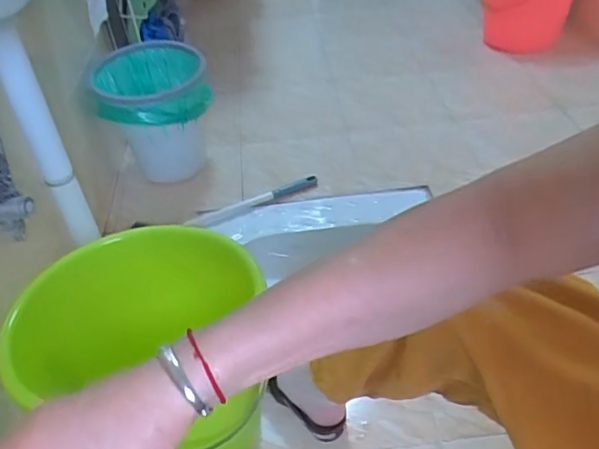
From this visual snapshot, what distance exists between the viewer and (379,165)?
1446mm

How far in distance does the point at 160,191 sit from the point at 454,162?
2.467ft

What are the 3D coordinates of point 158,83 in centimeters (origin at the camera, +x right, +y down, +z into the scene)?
(-34.4, -34.5, 133.0)

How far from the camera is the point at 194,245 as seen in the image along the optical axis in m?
0.760

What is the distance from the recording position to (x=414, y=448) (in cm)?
81.6

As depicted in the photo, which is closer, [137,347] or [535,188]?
[535,188]

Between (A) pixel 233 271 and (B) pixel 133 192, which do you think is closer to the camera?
(A) pixel 233 271

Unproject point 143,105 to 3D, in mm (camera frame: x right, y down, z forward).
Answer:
(-327, -250, 1145)

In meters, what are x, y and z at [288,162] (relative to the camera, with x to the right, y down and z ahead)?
(-0.030, -0.164, 1.444)

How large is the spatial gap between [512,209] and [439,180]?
111.7cm

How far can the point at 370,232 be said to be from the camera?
130.5cm

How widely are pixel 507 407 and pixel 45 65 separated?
1030 millimetres

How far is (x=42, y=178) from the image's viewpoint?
35.31 inches

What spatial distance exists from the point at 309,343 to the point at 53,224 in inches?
29.53

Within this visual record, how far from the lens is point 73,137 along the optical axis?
3.873ft

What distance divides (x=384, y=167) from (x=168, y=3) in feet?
2.783

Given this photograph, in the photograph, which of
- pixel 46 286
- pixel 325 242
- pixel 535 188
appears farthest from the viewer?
pixel 325 242

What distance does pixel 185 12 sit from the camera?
1.700 m

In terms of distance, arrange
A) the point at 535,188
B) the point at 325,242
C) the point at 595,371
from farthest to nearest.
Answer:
the point at 325,242
the point at 595,371
the point at 535,188

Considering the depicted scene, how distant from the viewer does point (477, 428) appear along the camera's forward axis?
823mm

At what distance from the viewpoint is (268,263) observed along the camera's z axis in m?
1.239

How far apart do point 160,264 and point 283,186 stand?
588 mm

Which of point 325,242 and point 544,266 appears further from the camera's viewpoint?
point 325,242
